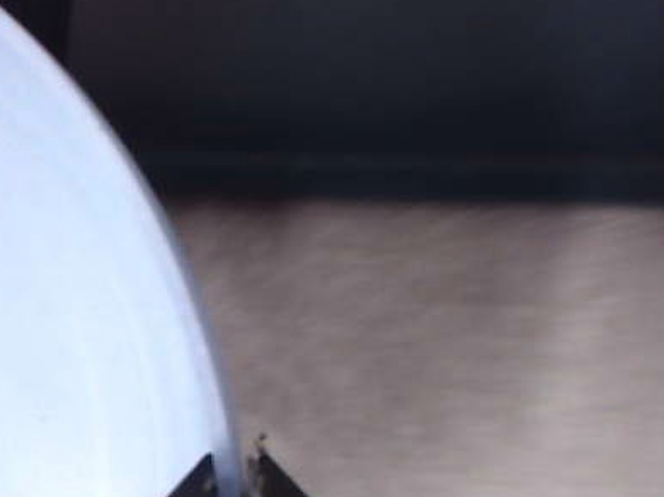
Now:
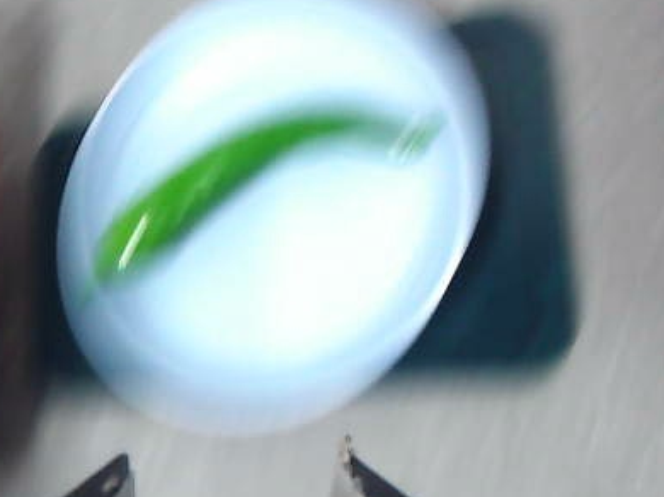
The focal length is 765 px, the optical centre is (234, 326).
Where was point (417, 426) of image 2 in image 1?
[557, 266]
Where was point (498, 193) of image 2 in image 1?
out of view
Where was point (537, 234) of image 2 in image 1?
out of view
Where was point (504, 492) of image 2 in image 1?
out of view
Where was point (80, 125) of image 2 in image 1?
out of view
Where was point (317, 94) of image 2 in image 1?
out of view
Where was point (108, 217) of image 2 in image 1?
out of view
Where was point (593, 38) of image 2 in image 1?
out of view
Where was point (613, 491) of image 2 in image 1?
out of view
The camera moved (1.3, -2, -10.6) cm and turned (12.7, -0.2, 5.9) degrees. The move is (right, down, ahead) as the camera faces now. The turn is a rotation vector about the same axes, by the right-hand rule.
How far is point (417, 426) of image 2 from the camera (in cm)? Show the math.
Same point in image 1: (557, 266)
Lens distortion: small
Without the rotation = (557, 266) rotated by (-12.7, 0.2, -5.9) degrees = (562, 403)
Disparity in x = 562 - 417 = 145 px
Pixels from centre = 562 - 234 = 328 px
Depth = (focal length * move right - pixels from centre * move ahead) / disparity = (765 * 1.3 - 328 * (-10.6)) / 145 = (994.5 - (-3476.8)) / 145 = 4471.3 / 145 = 30.8 cm
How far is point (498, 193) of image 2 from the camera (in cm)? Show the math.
Same point in image 1: out of view, so can't triangulate
Estimated depth ~ 30.9 cm
